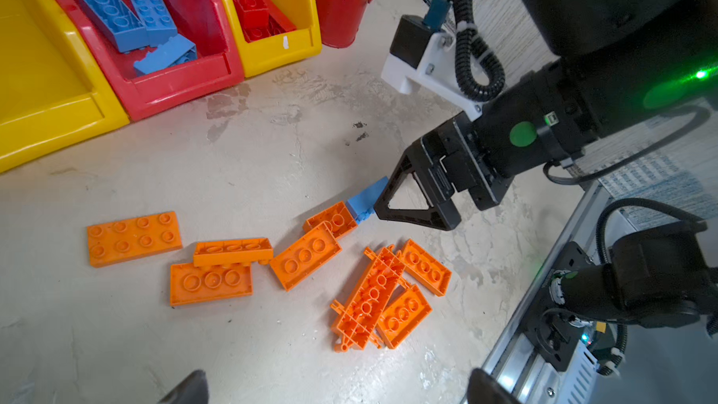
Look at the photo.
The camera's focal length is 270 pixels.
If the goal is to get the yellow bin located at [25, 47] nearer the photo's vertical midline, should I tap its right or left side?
left
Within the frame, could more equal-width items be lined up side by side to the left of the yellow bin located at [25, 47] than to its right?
no
